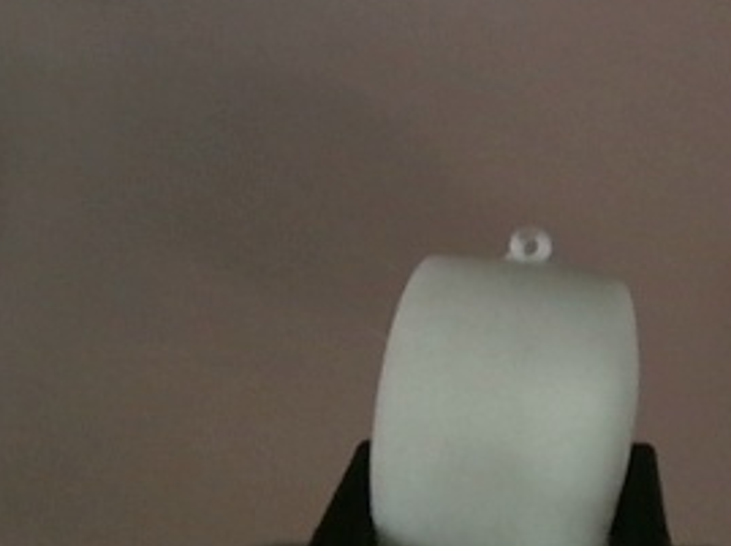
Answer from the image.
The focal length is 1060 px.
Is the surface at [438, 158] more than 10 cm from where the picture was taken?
Yep
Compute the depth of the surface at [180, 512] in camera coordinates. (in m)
Around 0.381 m
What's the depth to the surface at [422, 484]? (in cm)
Around 14.3 cm
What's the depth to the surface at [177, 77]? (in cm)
Around 34.8 cm
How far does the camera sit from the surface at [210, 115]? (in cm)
Around 34.6 cm
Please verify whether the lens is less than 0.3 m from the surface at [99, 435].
Nope
